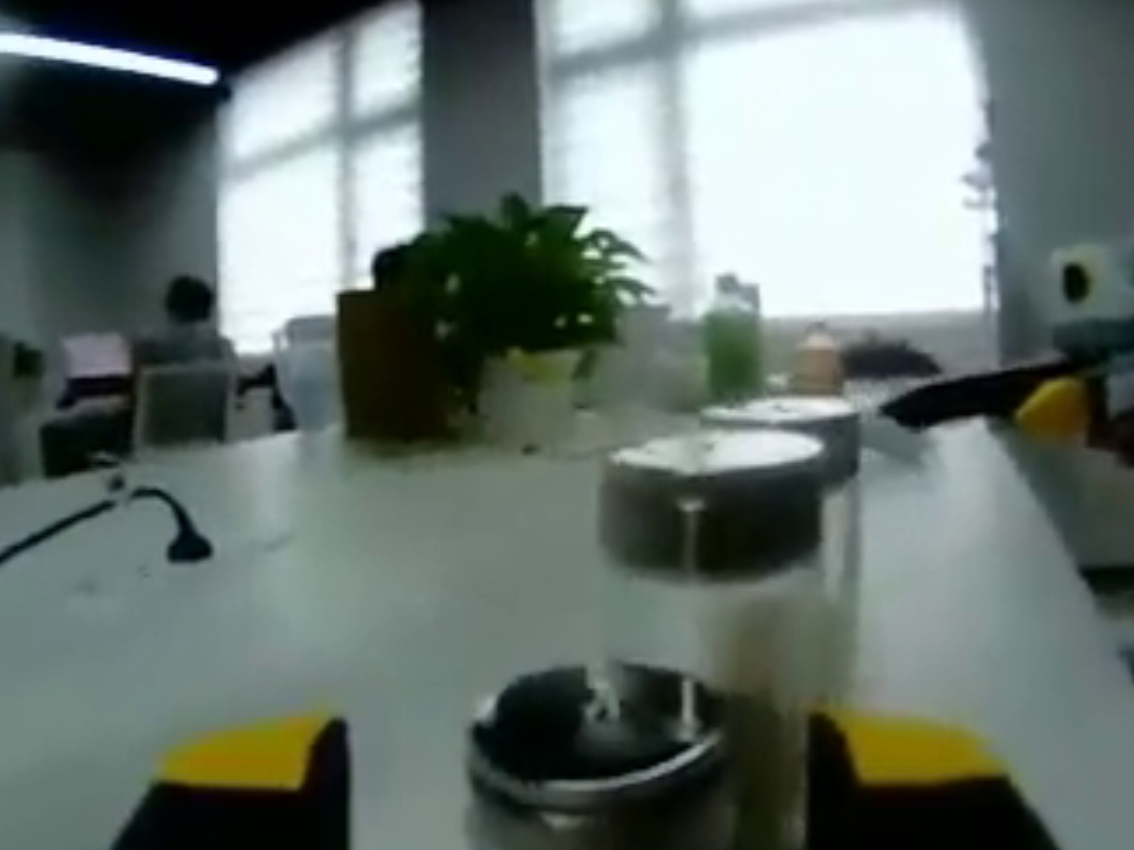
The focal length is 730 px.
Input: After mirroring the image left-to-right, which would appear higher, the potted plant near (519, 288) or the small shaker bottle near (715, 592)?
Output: the potted plant
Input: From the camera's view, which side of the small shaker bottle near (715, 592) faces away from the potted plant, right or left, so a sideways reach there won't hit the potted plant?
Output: right
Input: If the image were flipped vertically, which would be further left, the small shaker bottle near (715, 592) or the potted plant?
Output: the potted plant
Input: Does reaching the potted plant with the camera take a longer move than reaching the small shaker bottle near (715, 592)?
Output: yes
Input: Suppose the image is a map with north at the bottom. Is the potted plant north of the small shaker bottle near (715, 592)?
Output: no
